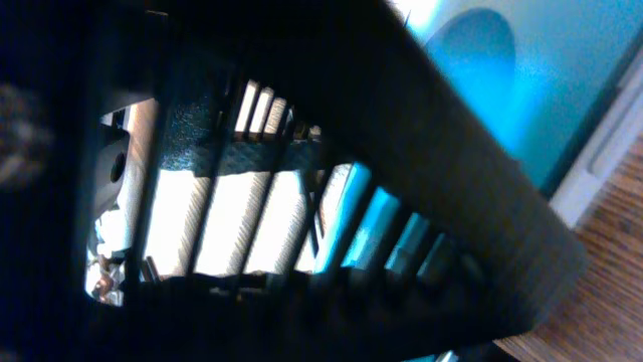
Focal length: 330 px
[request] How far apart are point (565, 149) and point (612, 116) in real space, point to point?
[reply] approx. 1.0 cm
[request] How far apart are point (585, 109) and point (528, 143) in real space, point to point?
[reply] approx. 1.3 cm
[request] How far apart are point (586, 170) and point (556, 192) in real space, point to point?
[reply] approx. 0.7 cm
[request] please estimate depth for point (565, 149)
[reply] approx. 7.3 cm
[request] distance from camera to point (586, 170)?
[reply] approx. 7.2 cm
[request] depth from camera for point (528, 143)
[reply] approx. 7.8 cm
